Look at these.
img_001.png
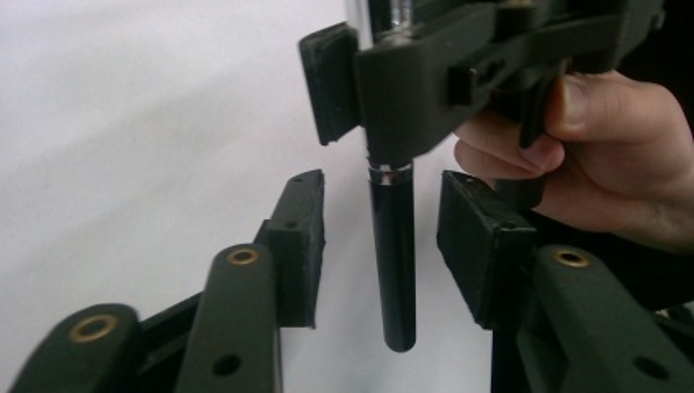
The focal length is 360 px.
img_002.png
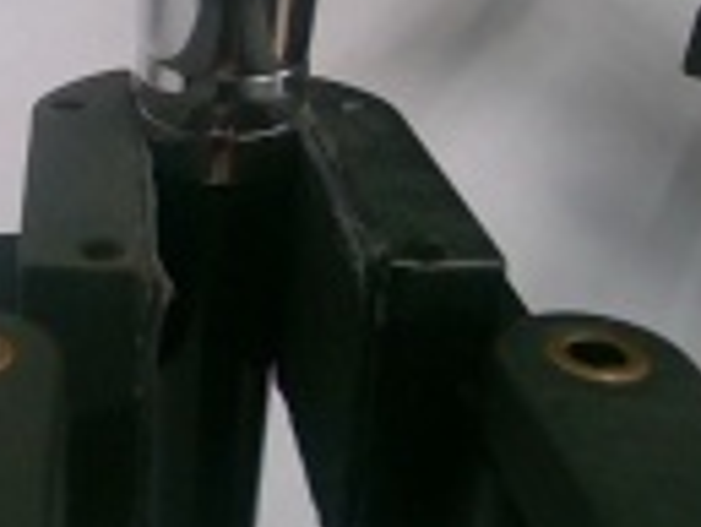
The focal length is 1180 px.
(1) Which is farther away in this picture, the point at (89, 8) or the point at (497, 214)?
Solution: Comparing the point at (497, 214) and the point at (89, 8), the more distant object is the point at (497, 214).
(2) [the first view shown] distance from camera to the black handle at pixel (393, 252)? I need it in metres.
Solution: From where the picture was taken, the black handle at pixel (393, 252) is about 0.108 meters away.
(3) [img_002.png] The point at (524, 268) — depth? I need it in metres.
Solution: The estimated depth of the point at (524, 268) from the camera is 0.329 meters.
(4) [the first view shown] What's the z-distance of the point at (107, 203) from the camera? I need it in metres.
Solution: The z-distance from the camera to the point at (107, 203) is 0.145 meters.
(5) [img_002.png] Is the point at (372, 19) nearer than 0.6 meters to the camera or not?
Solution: Yes.
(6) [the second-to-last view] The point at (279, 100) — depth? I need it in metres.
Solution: The depth of the point at (279, 100) is 0.246 meters.
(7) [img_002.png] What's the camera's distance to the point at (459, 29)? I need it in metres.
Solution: The point at (459, 29) appears at a camera distance of 0.373 meters.
